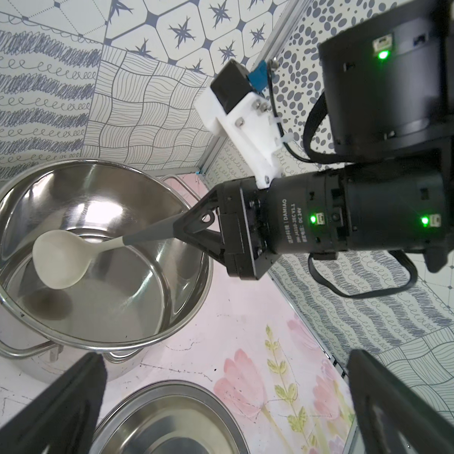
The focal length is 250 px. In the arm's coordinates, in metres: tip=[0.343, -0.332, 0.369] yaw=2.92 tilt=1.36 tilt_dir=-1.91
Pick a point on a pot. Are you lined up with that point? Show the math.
Pot: pixel (104, 195)
Going straight down, the gripper lands: below the picture
Gap right in the picture ≈ -0.110 m
Gap up in the picture ≈ 0.311 m
Picture right, in the arm's axes = (cos(yaw), sin(yaw)) = (cos(2.92), sin(2.92)) = (-0.976, 0.220)
Picture up, in the arm's axes = (-sin(yaw), cos(yaw)) = (-0.220, -0.976)
Move = gap right × picture right + gap up × picture up = -0.110 × (-0.976, 0.220) + 0.311 × (-0.220, -0.976) = (0.039, -0.328) m
Target = tip + move = (0.343, -0.332) + (0.039, -0.328) = (0.382, -0.660) m
Length of the move = √(0.039² + (-0.328)²) = 0.330 m
Lined up (within 0.02 m)? 0.330 ≥ 0.02, so no
